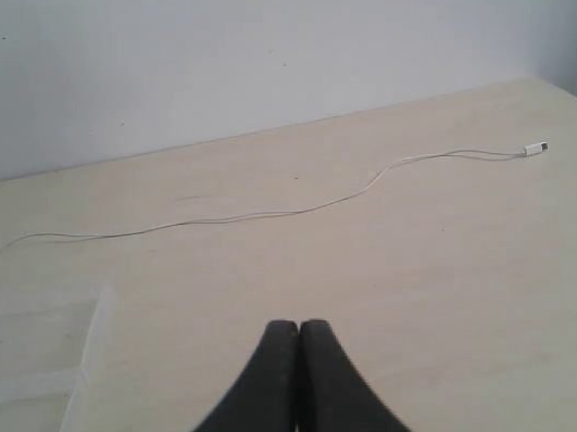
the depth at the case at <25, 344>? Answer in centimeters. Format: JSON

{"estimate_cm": 41}

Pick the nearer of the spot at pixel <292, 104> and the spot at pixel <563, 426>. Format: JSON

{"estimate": "spot at pixel <563, 426>"}

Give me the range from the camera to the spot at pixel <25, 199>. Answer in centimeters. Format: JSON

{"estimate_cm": 62}

